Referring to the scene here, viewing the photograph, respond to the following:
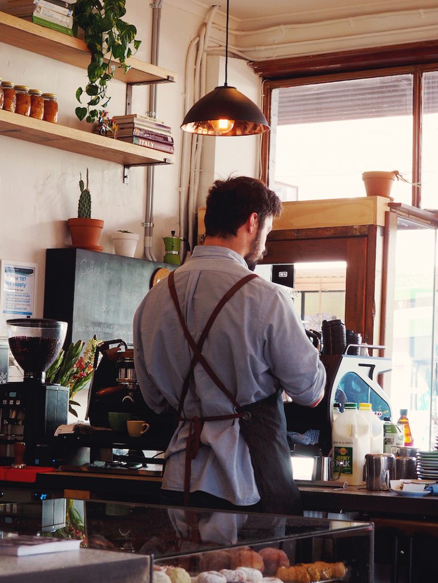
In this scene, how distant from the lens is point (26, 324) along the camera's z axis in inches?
131

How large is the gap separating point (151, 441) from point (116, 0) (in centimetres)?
280

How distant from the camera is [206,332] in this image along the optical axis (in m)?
2.32

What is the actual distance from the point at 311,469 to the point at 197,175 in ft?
11.3

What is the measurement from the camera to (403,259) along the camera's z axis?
5410mm

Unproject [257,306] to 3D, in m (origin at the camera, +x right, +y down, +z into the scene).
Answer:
(0.10, 0.04, 2.29)

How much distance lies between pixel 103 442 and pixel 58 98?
100 inches

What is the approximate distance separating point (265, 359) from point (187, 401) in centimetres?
24

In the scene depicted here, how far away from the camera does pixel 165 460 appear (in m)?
2.43

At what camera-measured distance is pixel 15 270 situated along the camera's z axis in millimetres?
4699

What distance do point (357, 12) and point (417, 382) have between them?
2.44 meters

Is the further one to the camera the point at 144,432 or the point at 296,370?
the point at 144,432

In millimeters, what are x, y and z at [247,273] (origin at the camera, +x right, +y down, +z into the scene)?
(76, -48, 2363)

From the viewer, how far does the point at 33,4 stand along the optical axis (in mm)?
4480

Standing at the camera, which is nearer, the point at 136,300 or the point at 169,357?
the point at 169,357

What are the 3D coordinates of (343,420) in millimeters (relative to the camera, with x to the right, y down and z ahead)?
(385, 399, 2727)

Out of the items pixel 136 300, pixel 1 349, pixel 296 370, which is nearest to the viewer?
pixel 296 370

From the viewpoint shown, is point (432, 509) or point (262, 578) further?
point (432, 509)

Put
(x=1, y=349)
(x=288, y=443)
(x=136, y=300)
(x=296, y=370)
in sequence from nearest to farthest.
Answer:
(x=296, y=370) → (x=288, y=443) → (x=1, y=349) → (x=136, y=300)

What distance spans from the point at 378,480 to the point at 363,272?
9.11 ft

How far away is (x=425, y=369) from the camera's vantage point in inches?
214

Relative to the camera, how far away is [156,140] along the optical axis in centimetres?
525

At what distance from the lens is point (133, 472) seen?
9.57 feet
